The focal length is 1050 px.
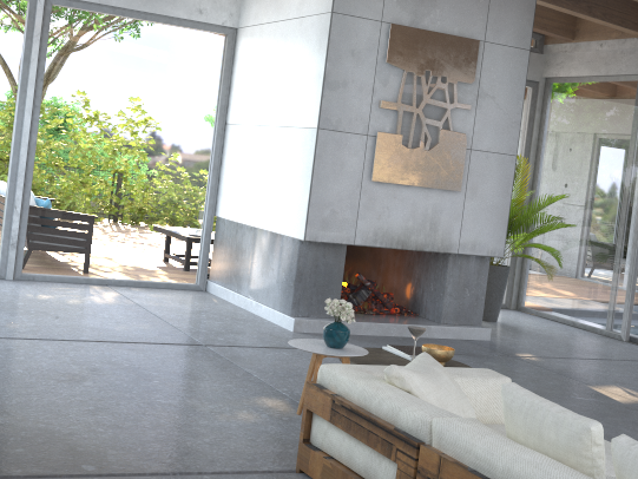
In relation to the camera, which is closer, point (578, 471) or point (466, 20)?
point (578, 471)

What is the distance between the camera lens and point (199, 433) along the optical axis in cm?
530

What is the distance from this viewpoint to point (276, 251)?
364 inches

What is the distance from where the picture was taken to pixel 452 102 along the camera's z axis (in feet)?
30.1

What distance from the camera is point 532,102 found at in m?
12.2

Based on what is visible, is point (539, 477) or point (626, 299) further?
point (626, 299)

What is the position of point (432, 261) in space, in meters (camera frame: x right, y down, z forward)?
(1.05, 0.20, 9.79)

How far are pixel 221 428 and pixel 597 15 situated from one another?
22.1 feet

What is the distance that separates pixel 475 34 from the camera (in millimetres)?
9229

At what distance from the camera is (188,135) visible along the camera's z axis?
10.4 metres

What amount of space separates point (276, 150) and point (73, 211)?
7.02 feet

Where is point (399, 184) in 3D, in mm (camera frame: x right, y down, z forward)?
(694, -477, 9063)

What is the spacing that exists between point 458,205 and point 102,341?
11.7 ft

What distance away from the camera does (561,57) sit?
1187 cm

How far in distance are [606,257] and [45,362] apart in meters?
6.64

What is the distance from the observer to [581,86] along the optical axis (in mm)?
11620

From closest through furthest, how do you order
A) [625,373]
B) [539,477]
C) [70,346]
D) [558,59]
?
[539,477], [70,346], [625,373], [558,59]

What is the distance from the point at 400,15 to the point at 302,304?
2.60 metres

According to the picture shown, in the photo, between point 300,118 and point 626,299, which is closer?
point 300,118

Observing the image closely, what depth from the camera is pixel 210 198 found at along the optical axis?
34.6ft

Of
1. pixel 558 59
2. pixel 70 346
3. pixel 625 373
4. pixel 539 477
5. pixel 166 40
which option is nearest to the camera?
pixel 539 477

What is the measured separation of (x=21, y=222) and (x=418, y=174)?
3727 millimetres

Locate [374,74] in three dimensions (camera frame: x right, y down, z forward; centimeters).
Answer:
(47, -140, 883)
